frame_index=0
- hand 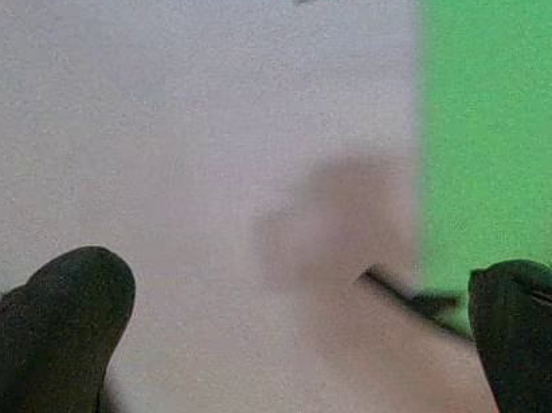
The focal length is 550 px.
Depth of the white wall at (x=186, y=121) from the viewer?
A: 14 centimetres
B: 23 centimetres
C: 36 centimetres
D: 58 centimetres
C: 36 centimetres
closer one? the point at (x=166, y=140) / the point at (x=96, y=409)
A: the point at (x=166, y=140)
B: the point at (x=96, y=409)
B: the point at (x=96, y=409)
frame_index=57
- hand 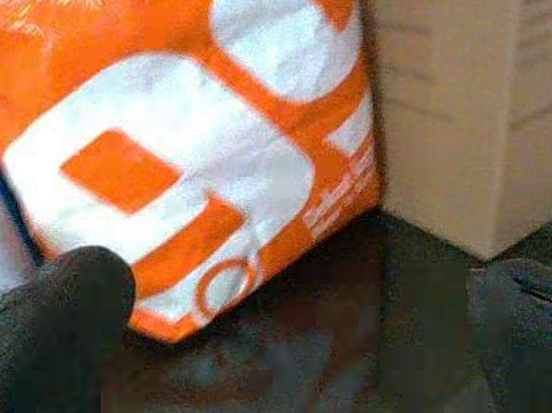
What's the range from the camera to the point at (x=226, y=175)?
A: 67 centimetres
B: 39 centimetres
B: 39 centimetres
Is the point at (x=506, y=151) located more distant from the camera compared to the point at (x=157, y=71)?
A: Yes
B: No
A: Yes
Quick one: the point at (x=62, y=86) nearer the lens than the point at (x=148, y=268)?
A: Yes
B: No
A: Yes
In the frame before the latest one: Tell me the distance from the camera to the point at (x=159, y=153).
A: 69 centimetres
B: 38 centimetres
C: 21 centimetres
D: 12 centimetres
B: 38 centimetres
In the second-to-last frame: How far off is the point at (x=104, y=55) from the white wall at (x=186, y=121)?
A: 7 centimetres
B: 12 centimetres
A: 7 centimetres
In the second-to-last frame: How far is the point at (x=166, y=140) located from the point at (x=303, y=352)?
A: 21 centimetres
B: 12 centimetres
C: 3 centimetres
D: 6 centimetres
A: 21 centimetres
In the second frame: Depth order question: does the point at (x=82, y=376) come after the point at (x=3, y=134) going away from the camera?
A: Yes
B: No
B: No
